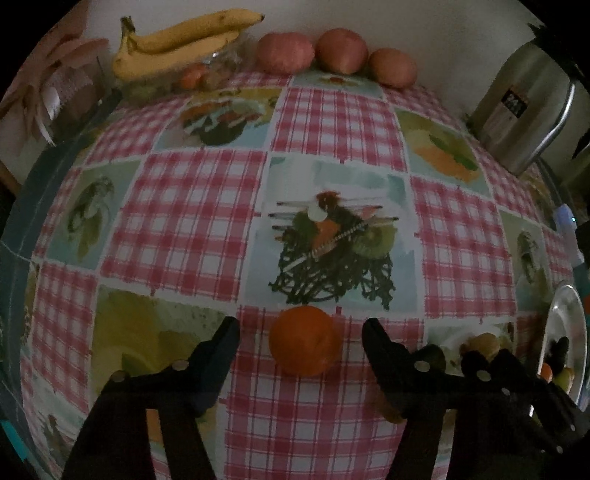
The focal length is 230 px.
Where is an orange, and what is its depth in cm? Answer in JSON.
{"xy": [304, 339], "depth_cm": 10.2}
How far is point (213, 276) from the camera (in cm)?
14.0
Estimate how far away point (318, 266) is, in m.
0.146
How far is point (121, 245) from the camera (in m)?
0.142
